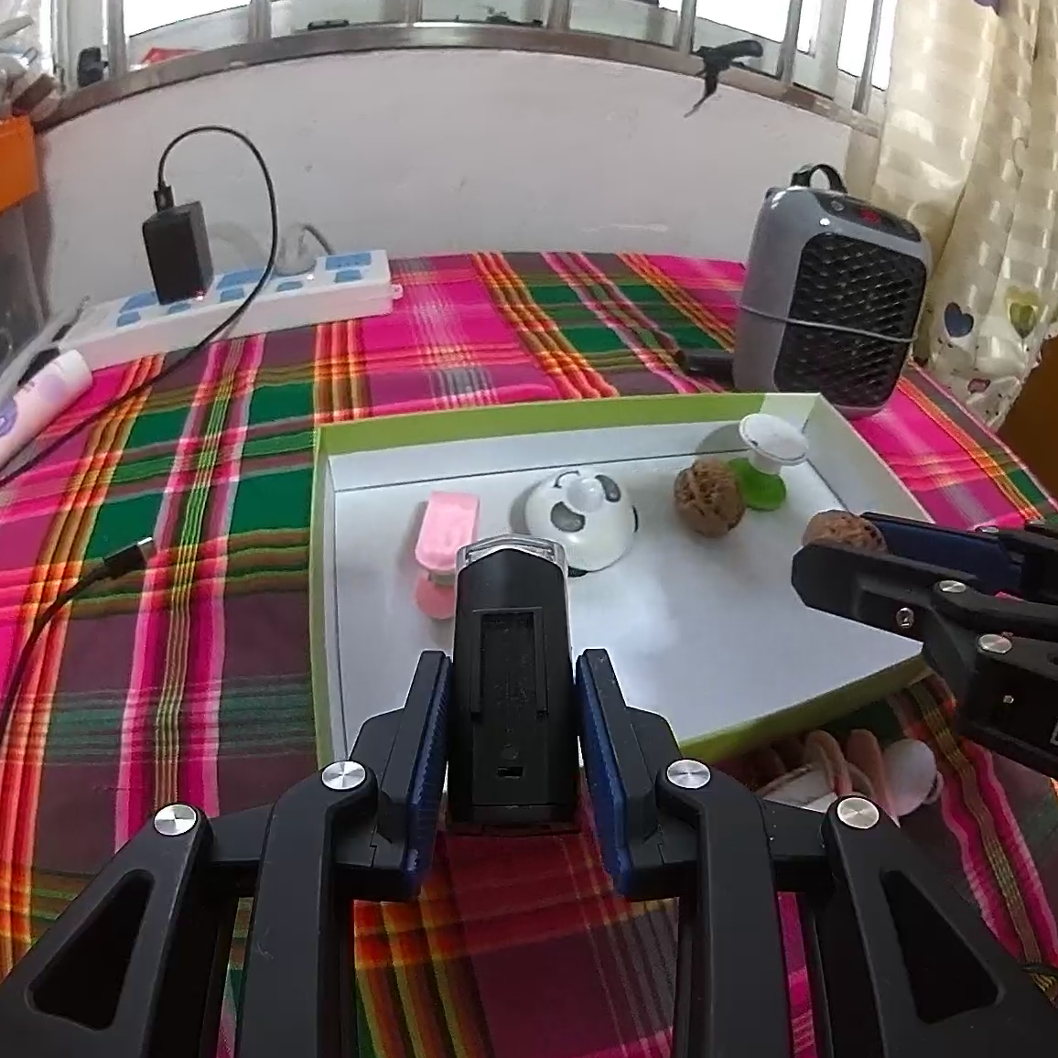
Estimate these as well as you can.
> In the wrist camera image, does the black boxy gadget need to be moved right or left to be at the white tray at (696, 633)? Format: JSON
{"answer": "right"}
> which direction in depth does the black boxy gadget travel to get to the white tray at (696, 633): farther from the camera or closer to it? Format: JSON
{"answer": "farther"}
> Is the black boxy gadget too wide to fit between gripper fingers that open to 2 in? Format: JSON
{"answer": false}
